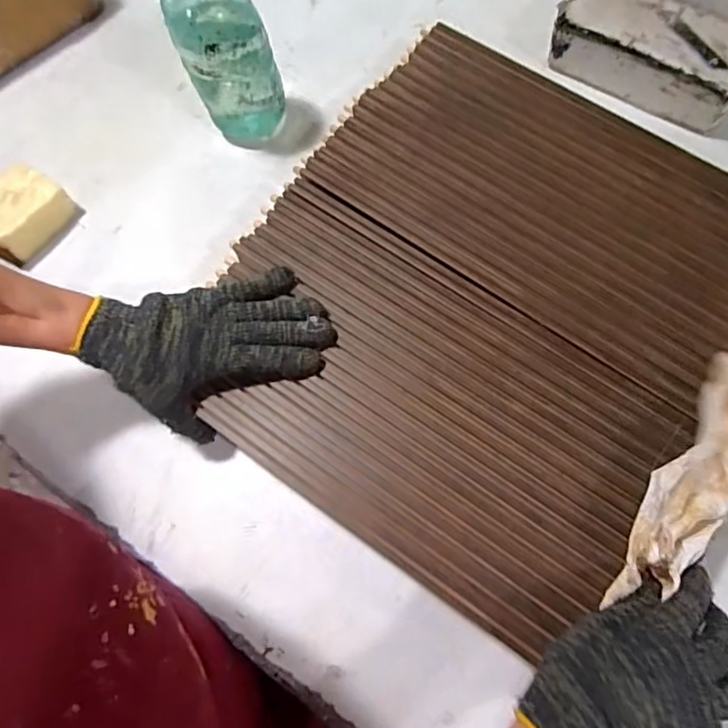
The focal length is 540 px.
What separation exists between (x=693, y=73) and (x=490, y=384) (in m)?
0.410

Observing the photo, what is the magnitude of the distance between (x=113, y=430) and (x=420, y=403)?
0.284m

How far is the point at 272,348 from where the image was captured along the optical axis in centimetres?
46.4

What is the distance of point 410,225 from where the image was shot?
51.8 centimetres

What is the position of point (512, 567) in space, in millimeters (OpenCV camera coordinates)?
(112, 152, 389)

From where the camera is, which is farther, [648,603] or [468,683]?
[468,683]

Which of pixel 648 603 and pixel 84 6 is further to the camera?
pixel 84 6

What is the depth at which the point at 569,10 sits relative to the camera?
59.2cm

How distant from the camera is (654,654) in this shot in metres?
0.304

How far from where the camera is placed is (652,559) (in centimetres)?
34.2

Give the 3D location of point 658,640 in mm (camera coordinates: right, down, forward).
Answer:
(182, 172, 309)

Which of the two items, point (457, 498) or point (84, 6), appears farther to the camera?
point (84, 6)

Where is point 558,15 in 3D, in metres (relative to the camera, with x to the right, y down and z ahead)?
(0.223, -0.396, 0.604)

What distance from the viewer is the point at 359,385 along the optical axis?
0.463 meters

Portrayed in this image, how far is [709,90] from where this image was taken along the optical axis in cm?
53.4

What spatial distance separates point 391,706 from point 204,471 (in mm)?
250

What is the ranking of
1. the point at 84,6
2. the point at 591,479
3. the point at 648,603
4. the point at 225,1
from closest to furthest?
1. the point at 648,603
2. the point at 591,479
3. the point at 225,1
4. the point at 84,6

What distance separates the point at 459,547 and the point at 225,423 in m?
0.215

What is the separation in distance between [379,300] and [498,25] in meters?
0.451

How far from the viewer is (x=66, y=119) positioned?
0.711 metres

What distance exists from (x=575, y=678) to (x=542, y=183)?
1.383 ft

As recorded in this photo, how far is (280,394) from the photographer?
1.536 ft

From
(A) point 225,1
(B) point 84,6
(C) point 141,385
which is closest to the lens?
(C) point 141,385
